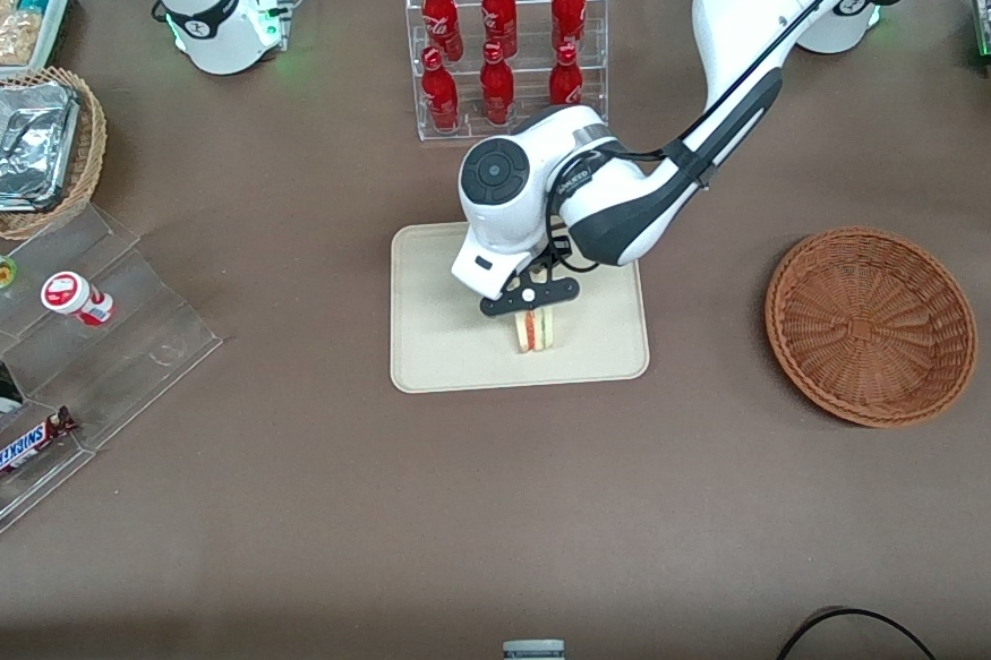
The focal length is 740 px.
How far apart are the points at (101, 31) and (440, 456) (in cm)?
100.8
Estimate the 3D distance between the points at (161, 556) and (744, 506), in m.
0.795
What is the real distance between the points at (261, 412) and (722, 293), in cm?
70.4
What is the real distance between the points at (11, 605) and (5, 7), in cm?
98.8
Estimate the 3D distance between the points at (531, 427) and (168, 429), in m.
0.527
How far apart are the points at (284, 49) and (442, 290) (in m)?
0.555
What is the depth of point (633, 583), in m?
0.968
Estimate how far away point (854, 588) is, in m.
0.954
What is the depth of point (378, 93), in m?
1.280
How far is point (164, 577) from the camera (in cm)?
99.4
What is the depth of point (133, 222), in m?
1.208
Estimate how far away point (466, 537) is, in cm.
100.0
